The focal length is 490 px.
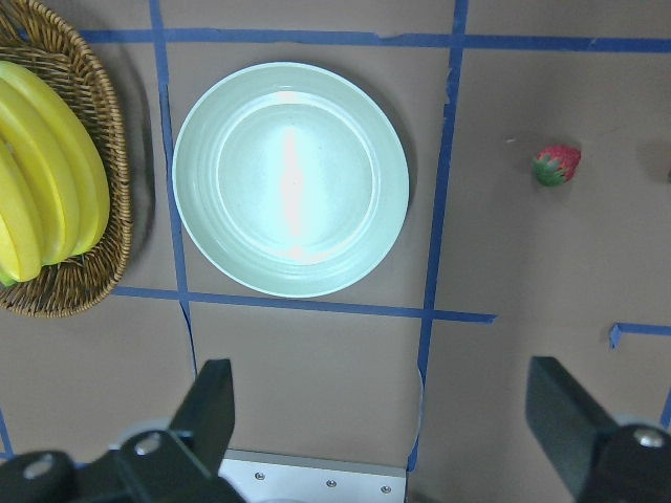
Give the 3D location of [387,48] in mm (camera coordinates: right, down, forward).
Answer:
(34, -157, 381)

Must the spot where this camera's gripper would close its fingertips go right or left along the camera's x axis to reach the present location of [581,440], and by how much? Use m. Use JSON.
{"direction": "right", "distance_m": 0.043}

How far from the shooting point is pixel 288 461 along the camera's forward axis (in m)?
0.54

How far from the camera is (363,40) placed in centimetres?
38.0

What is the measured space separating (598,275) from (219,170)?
0.34 meters

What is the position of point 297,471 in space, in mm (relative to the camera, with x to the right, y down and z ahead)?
(-50, 241, 534)

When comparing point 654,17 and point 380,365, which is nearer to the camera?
point 654,17

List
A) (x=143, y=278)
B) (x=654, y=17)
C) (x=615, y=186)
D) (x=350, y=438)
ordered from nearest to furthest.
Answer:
(x=654, y=17)
(x=615, y=186)
(x=143, y=278)
(x=350, y=438)

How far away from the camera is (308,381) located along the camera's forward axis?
0.50 metres

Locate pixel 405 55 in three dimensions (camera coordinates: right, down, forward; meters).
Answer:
(0.048, -0.152, 0.381)

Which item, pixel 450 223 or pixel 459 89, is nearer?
pixel 459 89

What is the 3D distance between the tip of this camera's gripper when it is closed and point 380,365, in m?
0.34

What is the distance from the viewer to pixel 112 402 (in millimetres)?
542

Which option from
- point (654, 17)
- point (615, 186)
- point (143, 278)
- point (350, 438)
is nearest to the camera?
point (654, 17)

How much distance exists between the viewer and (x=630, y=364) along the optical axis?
457mm

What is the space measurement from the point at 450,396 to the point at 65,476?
1.452 feet

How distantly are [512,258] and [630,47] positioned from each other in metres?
0.18

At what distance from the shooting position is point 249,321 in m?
0.48

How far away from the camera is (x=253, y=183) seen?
42.4 cm

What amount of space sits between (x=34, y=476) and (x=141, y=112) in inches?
15.17

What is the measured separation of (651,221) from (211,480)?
1.422 feet

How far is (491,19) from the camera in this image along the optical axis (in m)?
0.37

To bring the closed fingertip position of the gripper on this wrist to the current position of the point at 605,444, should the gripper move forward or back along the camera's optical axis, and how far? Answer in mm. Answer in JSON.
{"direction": "back", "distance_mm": 55}

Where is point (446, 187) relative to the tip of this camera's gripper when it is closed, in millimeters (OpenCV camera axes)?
(75, -92, 256)

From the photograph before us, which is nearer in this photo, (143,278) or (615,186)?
(615,186)

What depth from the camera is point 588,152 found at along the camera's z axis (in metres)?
0.39

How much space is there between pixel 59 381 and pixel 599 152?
0.58 m
